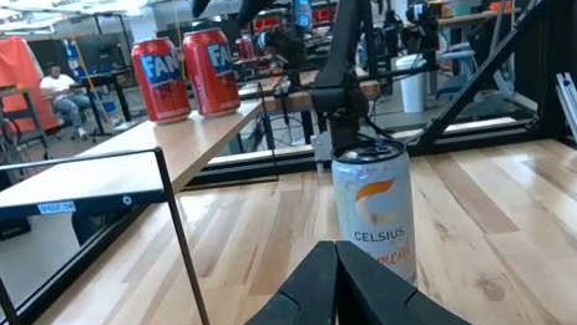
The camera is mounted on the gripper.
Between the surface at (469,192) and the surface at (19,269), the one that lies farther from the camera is the surface at (19,269).
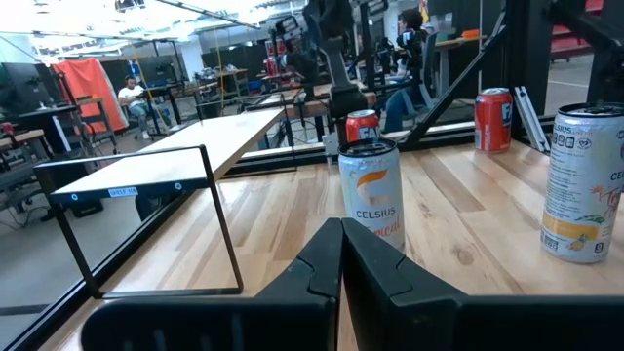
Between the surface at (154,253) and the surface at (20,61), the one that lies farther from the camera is the surface at (20,61).
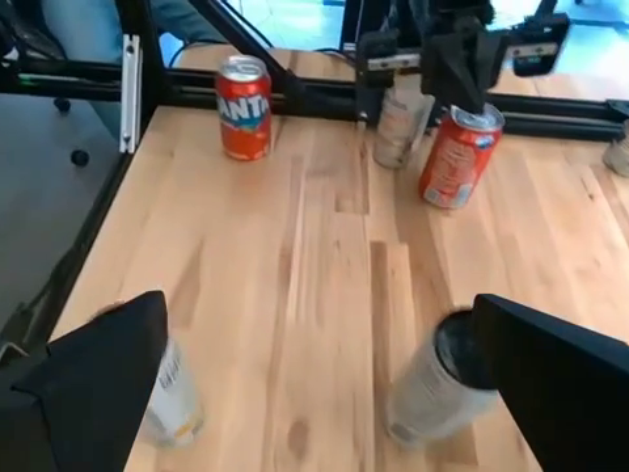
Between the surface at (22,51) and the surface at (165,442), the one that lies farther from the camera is the surface at (22,51).
